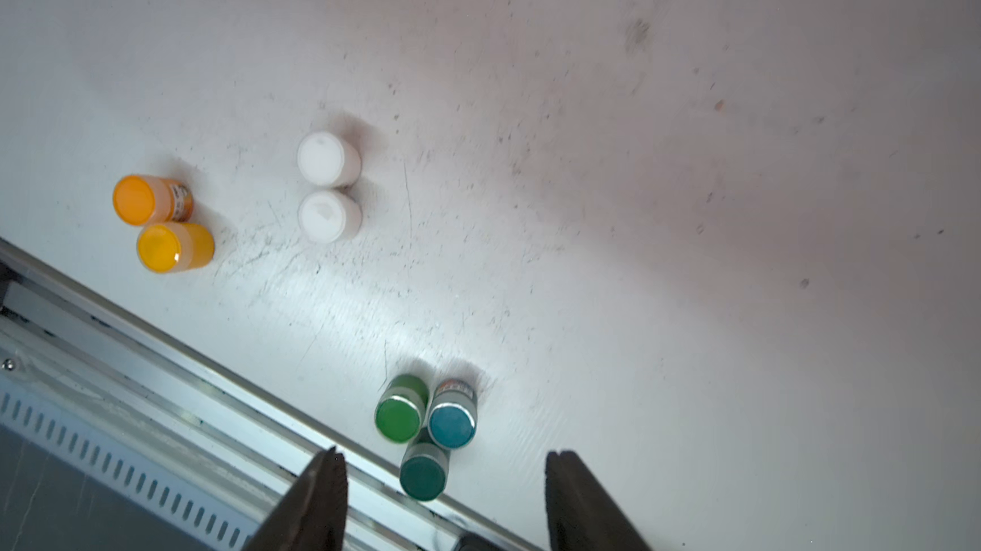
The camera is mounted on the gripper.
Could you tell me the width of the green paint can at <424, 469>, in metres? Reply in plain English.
The real-world width of the green paint can at <424, 469> is close to 0.031 metres.

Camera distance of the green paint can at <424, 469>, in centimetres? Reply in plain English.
The z-distance from the camera to the green paint can at <424, 469> is 25.8 centimetres.

